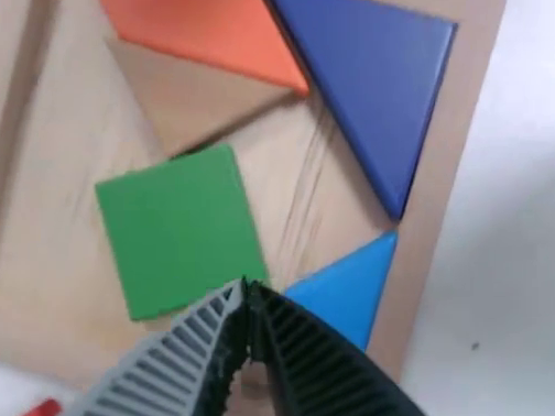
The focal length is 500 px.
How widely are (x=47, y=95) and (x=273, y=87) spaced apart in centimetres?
6.0

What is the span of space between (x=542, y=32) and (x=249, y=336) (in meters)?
0.101

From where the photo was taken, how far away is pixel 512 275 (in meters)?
0.122

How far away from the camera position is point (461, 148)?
0.117 metres

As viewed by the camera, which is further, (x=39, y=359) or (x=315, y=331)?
(x=39, y=359)

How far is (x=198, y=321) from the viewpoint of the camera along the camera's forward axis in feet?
0.345

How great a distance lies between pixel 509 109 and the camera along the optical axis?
12.1 cm

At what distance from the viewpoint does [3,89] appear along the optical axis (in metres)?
0.127

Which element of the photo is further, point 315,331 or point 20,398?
point 20,398

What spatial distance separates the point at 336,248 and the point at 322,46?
1.94 inches

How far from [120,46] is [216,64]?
0.025m

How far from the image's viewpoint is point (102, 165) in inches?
5.12

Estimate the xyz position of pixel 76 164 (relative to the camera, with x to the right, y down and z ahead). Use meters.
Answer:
(-0.053, -0.011, 0.130)

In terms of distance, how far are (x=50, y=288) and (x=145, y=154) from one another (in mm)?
44

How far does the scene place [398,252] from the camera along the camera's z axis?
0.119m

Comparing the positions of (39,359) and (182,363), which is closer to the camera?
(182,363)

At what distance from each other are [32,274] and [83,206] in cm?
2.3

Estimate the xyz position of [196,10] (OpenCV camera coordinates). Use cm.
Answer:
(-1.9, -4.7, 12.0)

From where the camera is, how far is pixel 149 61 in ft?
0.401

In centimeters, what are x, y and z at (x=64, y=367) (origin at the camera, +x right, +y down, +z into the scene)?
(-5.5, 4.1, 13.0)

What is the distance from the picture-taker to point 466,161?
0.122m
